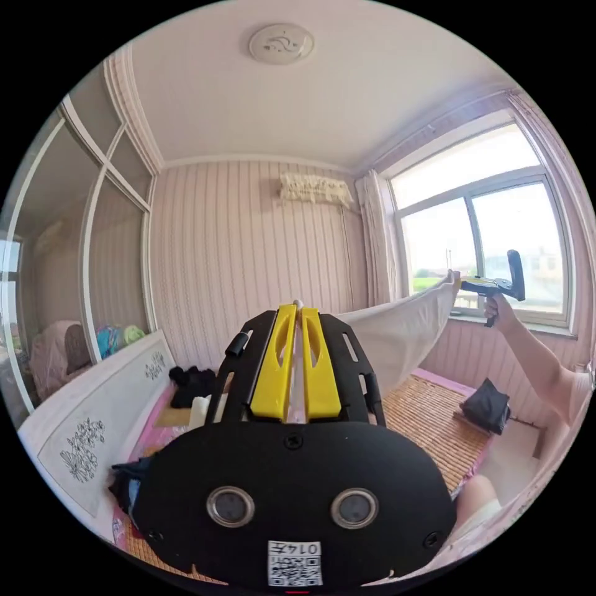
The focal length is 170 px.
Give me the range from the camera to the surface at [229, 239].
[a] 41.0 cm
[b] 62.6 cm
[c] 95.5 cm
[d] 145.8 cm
d
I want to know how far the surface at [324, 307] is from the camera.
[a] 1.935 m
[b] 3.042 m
a
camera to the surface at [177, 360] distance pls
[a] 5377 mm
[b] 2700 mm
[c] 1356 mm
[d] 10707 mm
c
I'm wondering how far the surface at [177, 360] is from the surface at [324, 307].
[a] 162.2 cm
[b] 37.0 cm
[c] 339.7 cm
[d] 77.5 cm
a
